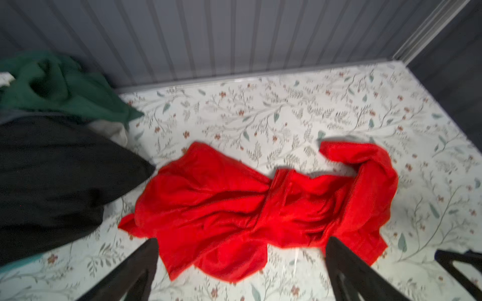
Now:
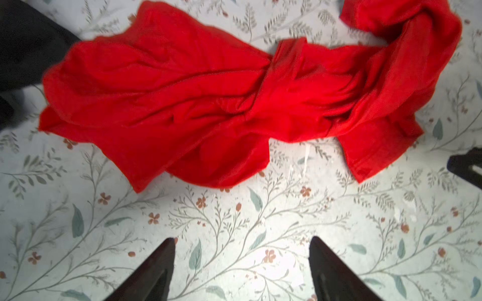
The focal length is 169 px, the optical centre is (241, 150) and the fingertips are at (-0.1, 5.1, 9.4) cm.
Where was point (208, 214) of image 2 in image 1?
out of view
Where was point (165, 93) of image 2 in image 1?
[200, 210]
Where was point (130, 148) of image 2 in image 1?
[171, 244]
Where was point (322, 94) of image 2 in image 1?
[305, 215]
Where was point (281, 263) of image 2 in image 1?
out of view
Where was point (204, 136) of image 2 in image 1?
[222, 242]
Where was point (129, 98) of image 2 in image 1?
[178, 212]
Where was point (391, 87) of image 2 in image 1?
[351, 214]
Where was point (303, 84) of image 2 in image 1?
[291, 209]
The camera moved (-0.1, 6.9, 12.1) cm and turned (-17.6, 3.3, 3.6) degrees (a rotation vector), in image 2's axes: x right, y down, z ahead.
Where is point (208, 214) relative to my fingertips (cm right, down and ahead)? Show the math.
Same point in image 1: out of view, so can't triangulate
Depth: about 20.9 cm
Right of the camera: about -4.1 cm
Down from the camera: about 7.3 cm
From the fingertips = (right, down, depth) - fingertips = (-4.1, 7.3, 20.9) - (-0.1, 5.1, 9.4) = (-4.0, 2.2, 11.5) cm
Between the fingers? no
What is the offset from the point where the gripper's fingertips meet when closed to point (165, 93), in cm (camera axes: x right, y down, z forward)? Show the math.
Same point in image 1: (200, 210)
Lens distortion: small, but non-square pixels can throw off triangulation
Depth: about 19.2 cm
Right of the camera: about -8.6 cm
Down from the camera: about -6.0 cm
From the fingertips = (right, down, depth) - fingertips = (-8.6, -6.0, 19.2) - (-0.1, 5.1, 9.4) = (-8.5, -11.1, 9.8) cm
Between the fingers? no
